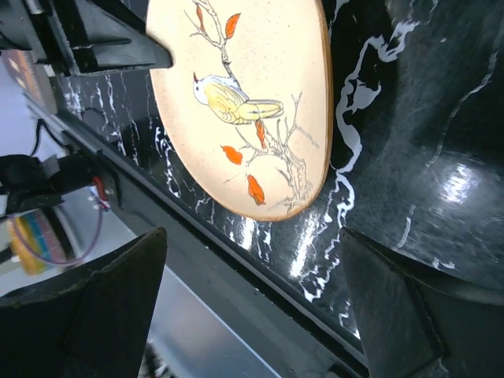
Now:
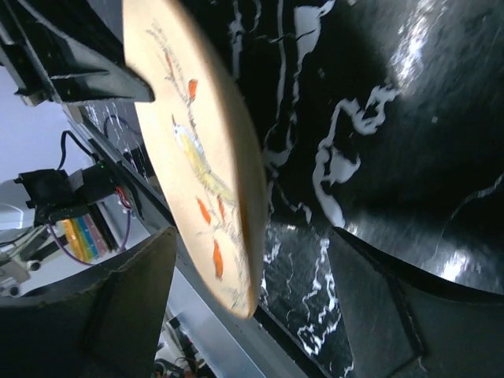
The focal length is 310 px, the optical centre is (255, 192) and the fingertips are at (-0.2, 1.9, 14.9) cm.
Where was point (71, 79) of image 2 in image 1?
[91, 50]
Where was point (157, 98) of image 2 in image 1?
[176, 62]
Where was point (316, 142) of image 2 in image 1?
[342, 79]
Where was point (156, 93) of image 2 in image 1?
[175, 57]
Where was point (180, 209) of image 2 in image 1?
[201, 167]
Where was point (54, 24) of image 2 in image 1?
out of view
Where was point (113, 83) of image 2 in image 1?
[133, 52]
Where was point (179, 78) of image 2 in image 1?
[212, 25]
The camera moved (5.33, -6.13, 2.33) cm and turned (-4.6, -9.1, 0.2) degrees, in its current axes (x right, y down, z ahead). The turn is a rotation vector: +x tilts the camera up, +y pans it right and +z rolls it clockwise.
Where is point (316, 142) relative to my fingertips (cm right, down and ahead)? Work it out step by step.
In image 1: (342, 79)
Lens distortion: small
Corrected for the turn = (342, 79) rotated by (4.6, 9.1, -0.2) degrees = (402, 41)
Shift in y = 41 - 142 = -101 px
Pixels from centre = 41 - 192 = -151 px
Depth = (focal length * move down - pixels from centre * move ahead) / shift = (310 * (-6.13) - (-151) * 2.33) / (-101) = (-1900.3 - (-351.83)) / (-101) = -1548.47 / (-101) = 15.3 cm
Right of the camera = (x - centre x) * depth / focal length = (316 - 255) * 15.3 / 310 = 3.0 cm
Down from the camera = (y - centre y) * depth / focal length = (142 - 192) * 15.3 / 310 = -2.5 cm
Offset = (right, down, depth) - fingertips = (3.0, -2.5, 15.3) - (-0.2, 1.9, 14.9) = (3.2, -4.4, 0.4) cm
Is that point where the fingertips would close? no
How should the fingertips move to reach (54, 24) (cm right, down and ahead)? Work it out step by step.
In image 1: out of view, so can't triangulate
Depth ≈ 21.2 cm
Right of the camera ≈ -13.9 cm
Down from the camera ≈ -11.7 cm
Offset = (right, down, depth) - fingertips = (-13.9, -11.7, 21.2) - (-0.2, 1.9, 14.9) = (-13.7, -13.6, 6.3) cm
Is that point where the fingertips would close? no
